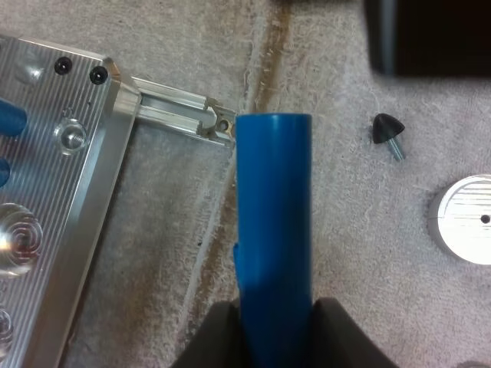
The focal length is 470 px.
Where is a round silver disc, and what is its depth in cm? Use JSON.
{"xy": [464, 231], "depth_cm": 25.8}
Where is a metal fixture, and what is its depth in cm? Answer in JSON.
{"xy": [54, 192], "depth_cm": 25.8}
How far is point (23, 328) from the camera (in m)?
0.254
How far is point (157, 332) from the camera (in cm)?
30.2
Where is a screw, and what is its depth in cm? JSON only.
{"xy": [387, 133], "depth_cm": 28.0}
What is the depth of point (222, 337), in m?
0.080
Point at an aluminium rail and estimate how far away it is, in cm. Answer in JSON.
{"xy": [180, 111], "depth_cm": 29.0}
